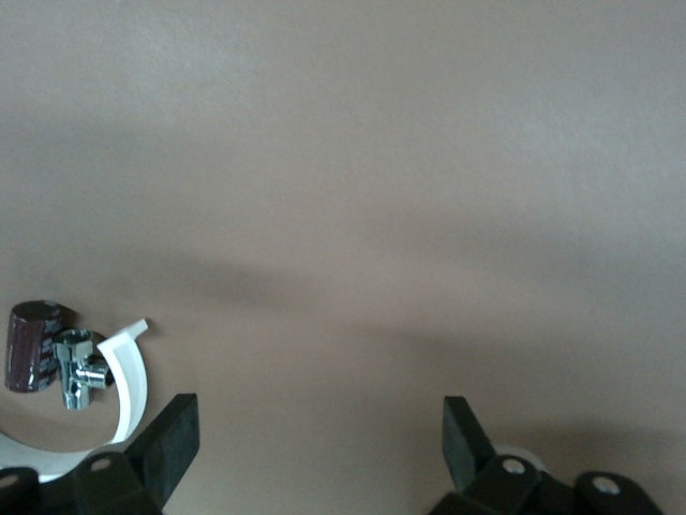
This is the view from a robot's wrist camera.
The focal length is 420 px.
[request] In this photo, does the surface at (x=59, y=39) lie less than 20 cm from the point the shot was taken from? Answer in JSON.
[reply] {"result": false}
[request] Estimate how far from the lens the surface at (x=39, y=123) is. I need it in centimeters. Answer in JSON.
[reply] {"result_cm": 26.7}
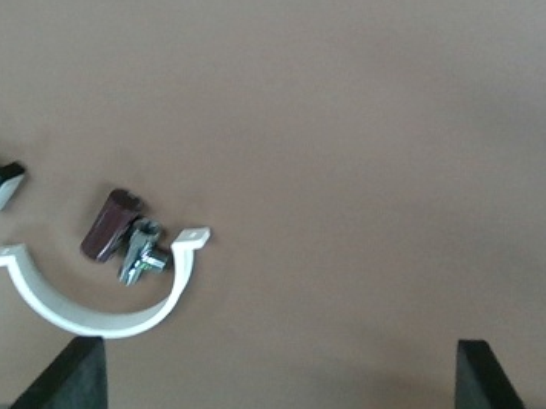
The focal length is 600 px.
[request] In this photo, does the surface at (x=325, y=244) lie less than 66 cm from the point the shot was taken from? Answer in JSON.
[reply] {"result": true}
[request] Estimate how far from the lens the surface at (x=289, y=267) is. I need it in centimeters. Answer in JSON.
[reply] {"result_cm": 53.2}
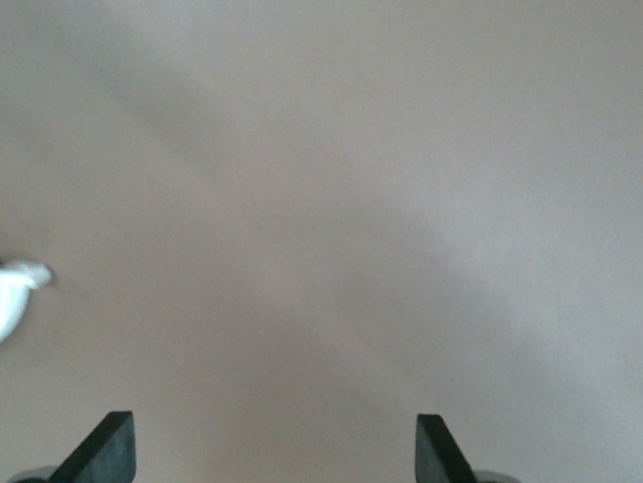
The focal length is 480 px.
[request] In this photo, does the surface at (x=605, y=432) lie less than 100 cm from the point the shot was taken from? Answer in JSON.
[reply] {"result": true}
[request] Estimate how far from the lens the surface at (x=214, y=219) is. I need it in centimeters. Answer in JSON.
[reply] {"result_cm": 35.5}
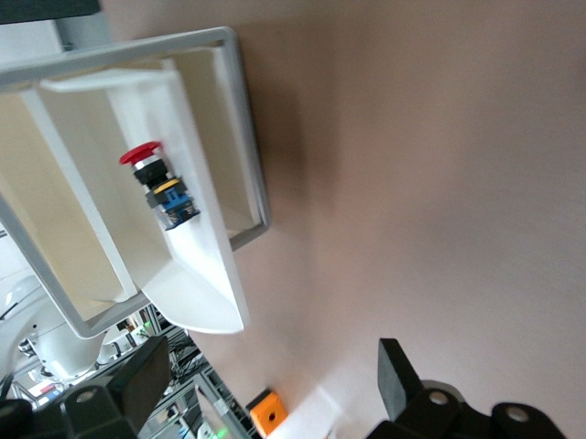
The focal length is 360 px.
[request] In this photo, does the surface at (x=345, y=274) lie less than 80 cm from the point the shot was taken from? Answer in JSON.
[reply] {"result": true}
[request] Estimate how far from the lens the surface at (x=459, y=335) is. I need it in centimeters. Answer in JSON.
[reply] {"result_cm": 35.8}
